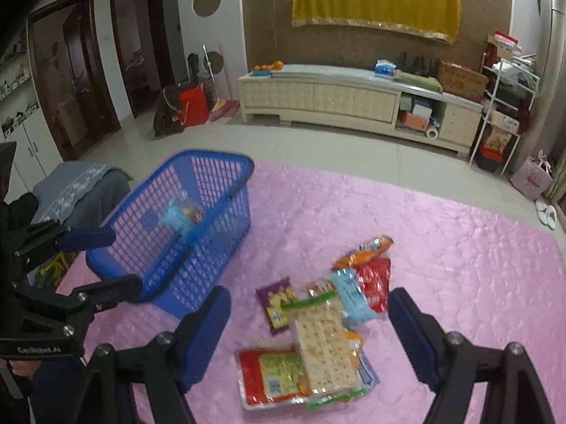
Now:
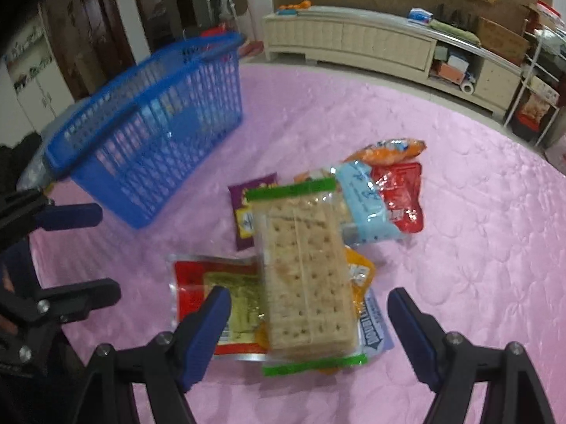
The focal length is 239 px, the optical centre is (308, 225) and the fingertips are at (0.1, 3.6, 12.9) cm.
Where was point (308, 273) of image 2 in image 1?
[327, 349]
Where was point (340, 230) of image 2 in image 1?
[341, 322]
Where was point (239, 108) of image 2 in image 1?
[249, 218]
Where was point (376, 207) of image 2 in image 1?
[361, 301]
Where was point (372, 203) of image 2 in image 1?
[358, 299]
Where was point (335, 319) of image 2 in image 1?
[345, 372]
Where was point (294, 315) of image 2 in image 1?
[322, 373]
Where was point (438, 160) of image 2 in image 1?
[403, 248]
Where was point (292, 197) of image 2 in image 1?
[310, 306]
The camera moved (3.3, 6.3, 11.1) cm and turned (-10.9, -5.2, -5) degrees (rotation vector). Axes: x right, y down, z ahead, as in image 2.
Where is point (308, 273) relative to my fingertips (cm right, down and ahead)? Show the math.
In image 1: (327, 349)
Lens distortion: large, but it mostly cancels out here
Without the rotation = (327, 349) rotated by (10.9, 5.2, 5) degrees = (338, 299)
Shift in x = 338 - 308 = 30 px
Pixels from centre = 338 - 308 = 30 px
Depth = (focal length * move right - pixels from centre * move ahead) / shift = (239 * 3.3 - 30 * 11.1) / 30 = (788.7 - 333) / 30 = 455.7 / 30 = 15.2 cm
Right of the camera = (x - centre x) * depth / focal length = (308 - 308) * 15.2 / 239 = 0.0 cm
Down from the camera = (y - centre y) * depth / focal length = (273 - 225) * 15.2 / 239 = 3.1 cm
Offset = (right, down, depth) - fingertips = (0.0, 3.1, 15.2) - (0.1, 3.6, 12.9) = (-0.1, -0.5, 2.3) cm
Would the fingertips close on that exact spot? no
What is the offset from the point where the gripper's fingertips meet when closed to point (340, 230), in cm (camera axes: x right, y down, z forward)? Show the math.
In image 1: (341, 322)
Lens distortion: too large to triangulate
Depth by eye ~ 16.1 cm
Right of the camera = (x - centre x) * depth / focal length = (340 - 308) * 16.1 / 239 = 2.2 cm
Down from the camera = (y - centre y) * depth / focal length = (230 - 225) * 16.1 / 239 = 0.3 cm
Offset = (right, down, depth) - fingertips = (2.2, 0.3, 16.1) - (0.1, 3.6, 12.9) = (2.1, -3.3, 3.2) cm
Would the fingertips close on that exact spot? no
